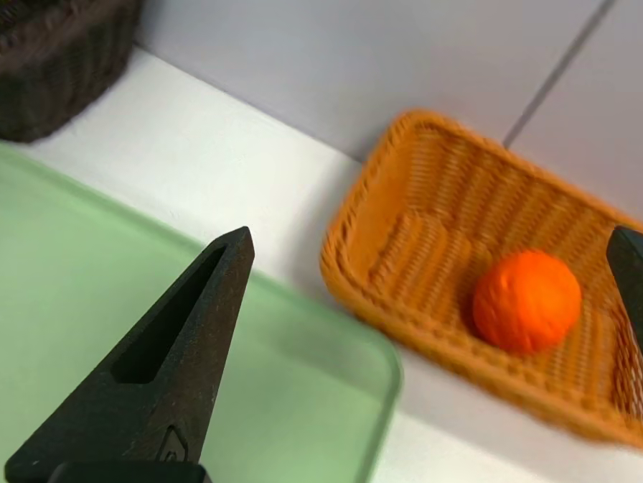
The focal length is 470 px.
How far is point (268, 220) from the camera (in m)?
0.375
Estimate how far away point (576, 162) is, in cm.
37.5
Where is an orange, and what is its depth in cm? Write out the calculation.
Location: (526, 301)
Endpoints: (476, 280), (576, 324)
Size in the image = sqrt((576 - 476)^2 + (324 - 280)^2) = 109 px
Real size: about 7.4 cm
Depth = focal length * real size / size in the image = 470 * 7.4 / 109 = 31.9 cm
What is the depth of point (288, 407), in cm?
29.7
